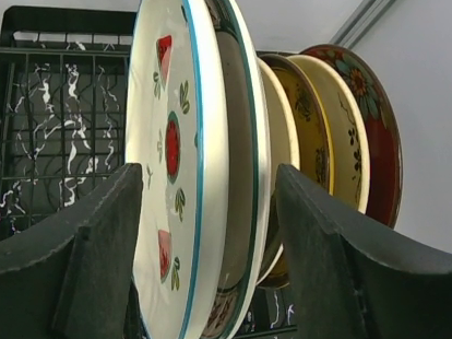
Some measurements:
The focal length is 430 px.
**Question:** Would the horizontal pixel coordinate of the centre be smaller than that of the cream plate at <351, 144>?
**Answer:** yes

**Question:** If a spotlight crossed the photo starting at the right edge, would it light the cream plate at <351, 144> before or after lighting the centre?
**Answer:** before

